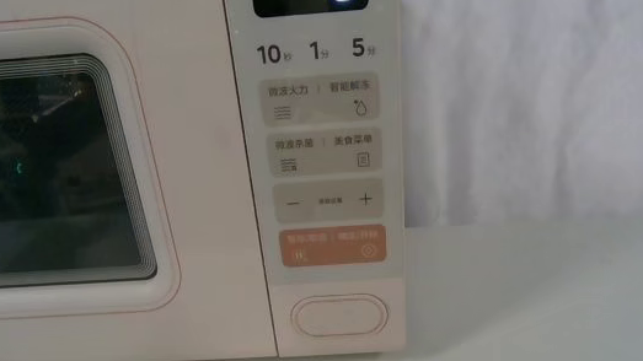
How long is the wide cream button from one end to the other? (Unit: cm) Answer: 5.8cm
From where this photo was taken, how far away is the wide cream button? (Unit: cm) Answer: 29.3cm
